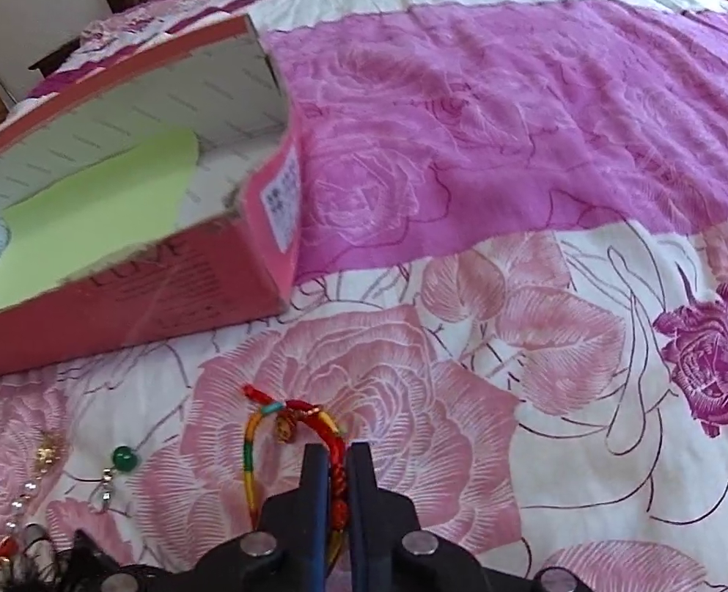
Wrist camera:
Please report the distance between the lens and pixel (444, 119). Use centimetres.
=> 24.1
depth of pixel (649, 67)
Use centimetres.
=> 27.6
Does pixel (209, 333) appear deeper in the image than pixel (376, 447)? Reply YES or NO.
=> YES
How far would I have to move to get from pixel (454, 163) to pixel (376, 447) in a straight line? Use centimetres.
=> 14.2
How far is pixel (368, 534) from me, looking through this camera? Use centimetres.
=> 7.4
